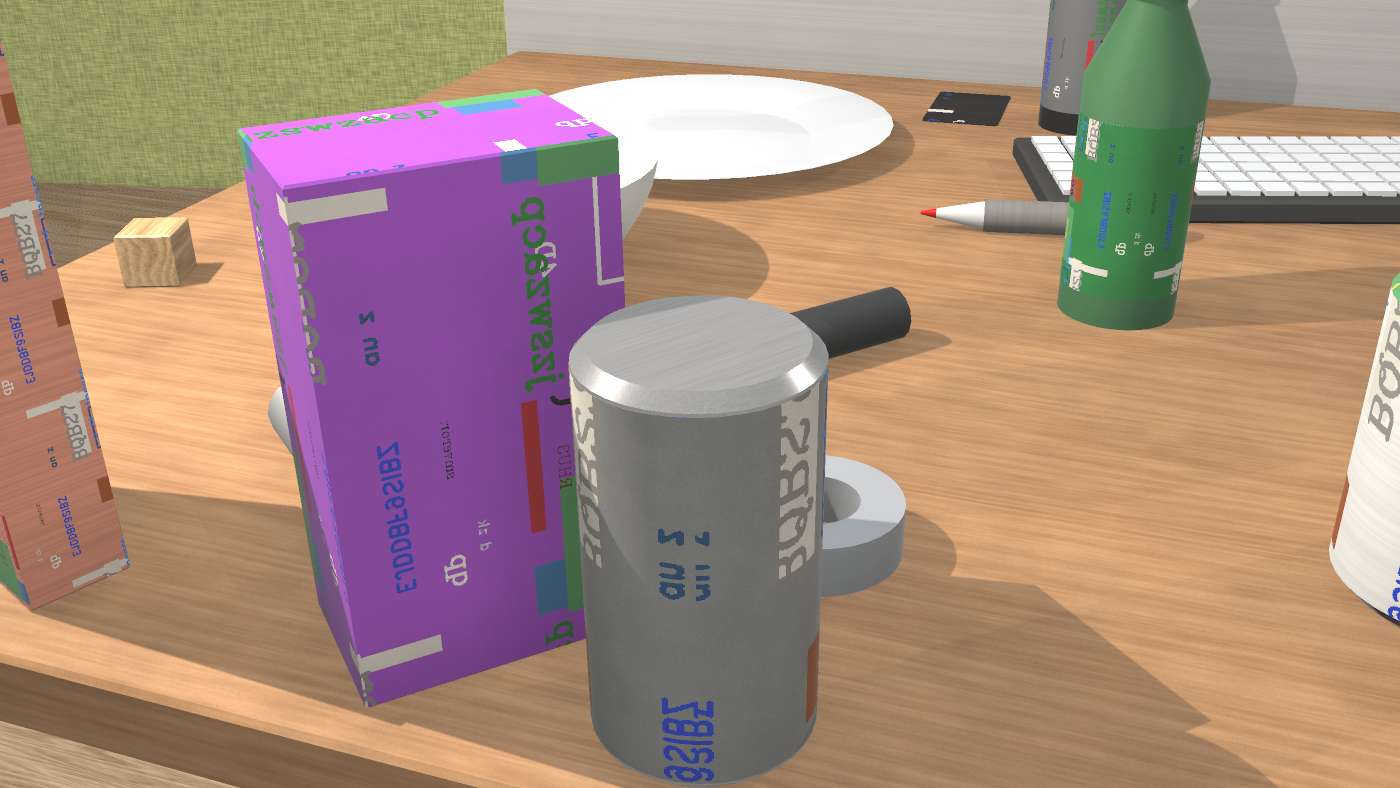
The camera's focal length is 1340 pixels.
camera-to-plate at (736, 122) distance:
95.5cm.
less depth (the card at (967, 108) vs the can at (701, 533)):
The can.
far object pixel (941, 327) vs pixel (424, 681):
Pixel (941, 327).
camera depth of the box at (437, 368):
36.4cm.
3D distance between the card at (967, 108) and the plate at (736, 122):
17.8cm.
depth at pixel (419, 260):
34.9cm.
